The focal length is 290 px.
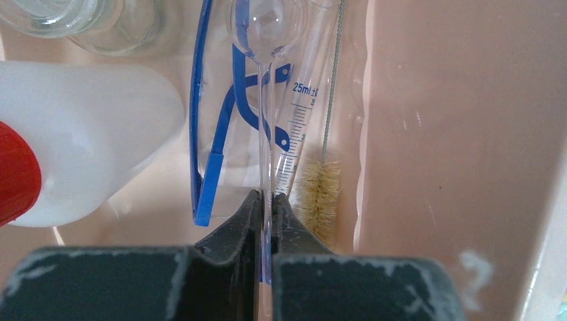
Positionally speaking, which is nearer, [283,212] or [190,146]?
[283,212]

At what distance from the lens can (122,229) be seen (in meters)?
0.212

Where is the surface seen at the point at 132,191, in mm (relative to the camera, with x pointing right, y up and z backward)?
(-107, -21, -204)

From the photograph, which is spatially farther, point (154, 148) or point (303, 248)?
point (154, 148)

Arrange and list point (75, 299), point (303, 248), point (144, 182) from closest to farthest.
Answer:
point (75, 299) → point (303, 248) → point (144, 182)

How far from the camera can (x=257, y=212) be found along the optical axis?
110mm

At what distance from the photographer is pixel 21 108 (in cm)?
8.4

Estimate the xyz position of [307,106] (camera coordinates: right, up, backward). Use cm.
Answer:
(1.5, 3.4, -17.7)

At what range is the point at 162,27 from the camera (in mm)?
157

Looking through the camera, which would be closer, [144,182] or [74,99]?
[74,99]

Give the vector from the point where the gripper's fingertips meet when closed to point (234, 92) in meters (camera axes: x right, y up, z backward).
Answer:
(-0.022, 0.058, -0.018)

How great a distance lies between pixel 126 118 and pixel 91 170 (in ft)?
0.097

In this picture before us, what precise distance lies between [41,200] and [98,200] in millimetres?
23

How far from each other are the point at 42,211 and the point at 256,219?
69mm

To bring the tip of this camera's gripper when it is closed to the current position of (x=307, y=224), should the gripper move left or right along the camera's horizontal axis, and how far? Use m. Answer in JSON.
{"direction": "right", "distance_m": 0.024}

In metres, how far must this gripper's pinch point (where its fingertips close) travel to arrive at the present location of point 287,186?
0.047

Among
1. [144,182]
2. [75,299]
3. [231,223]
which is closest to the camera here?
[75,299]

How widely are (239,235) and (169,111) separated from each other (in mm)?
113

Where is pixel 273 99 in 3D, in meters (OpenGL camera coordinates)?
(-0.005, 0.038, -0.176)

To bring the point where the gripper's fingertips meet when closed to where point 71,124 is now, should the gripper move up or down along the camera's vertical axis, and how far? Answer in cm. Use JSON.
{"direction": "up", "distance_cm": 3.0}

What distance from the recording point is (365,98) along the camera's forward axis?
188 mm

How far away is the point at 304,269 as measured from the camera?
33mm

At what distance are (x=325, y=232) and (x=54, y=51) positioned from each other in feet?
0.661

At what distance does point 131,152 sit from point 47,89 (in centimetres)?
4.1

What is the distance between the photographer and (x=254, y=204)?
117 mm

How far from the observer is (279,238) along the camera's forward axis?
8.5 centimetres

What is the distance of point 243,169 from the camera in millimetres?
202
